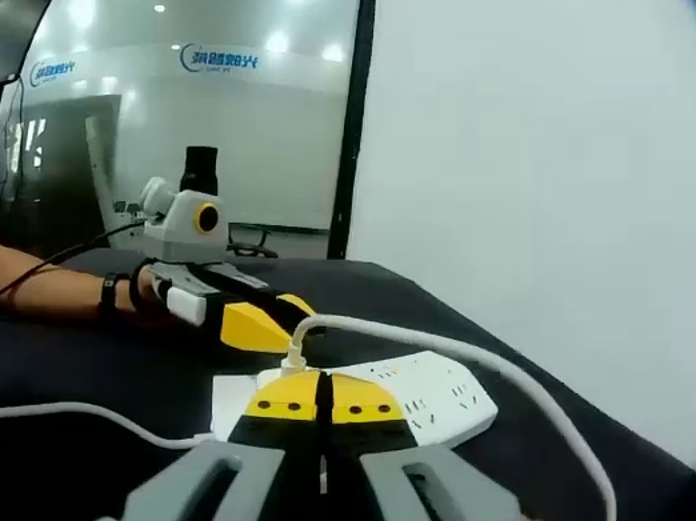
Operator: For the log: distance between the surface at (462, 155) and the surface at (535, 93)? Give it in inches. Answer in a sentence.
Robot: The estimated distance from the surface at (535, 93) to the surface at (462, 155) is 7 inches.
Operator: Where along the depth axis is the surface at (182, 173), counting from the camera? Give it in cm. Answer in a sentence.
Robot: The camera sees the surface at (182, 173) at a depth of 71 centimetres.
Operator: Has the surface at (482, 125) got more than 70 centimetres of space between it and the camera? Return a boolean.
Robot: false
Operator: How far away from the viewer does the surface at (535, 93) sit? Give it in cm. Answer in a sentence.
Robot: Along the camera's viewing axis, the surface at (535, 93) is 28 centimetres out.
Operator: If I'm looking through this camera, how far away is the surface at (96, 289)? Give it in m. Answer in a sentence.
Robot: The surface at (96, 289) appears at a camera distance of 0.21 metres.
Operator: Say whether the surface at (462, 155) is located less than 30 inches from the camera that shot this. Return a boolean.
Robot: true
